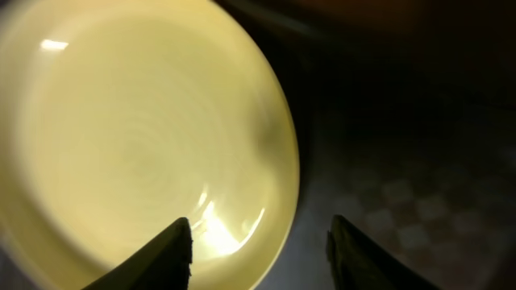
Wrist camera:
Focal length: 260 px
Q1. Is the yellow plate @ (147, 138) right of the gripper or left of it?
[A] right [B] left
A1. [B]

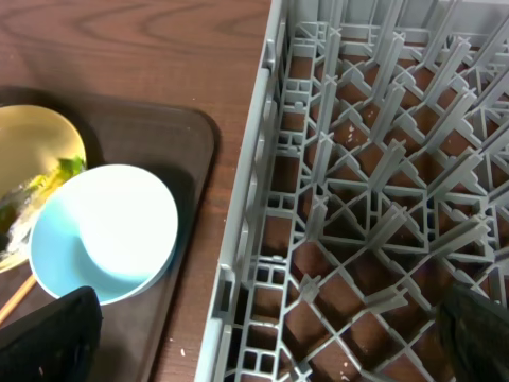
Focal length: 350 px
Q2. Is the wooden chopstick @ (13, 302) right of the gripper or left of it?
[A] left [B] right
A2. [A]

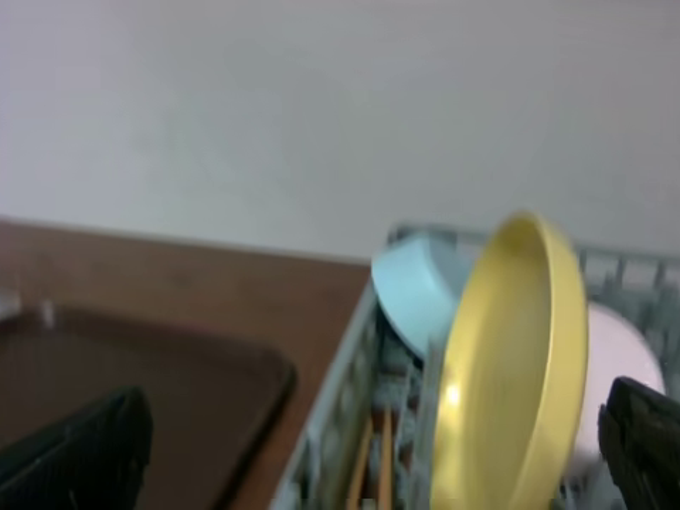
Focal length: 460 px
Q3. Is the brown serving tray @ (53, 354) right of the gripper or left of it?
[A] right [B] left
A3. [B]

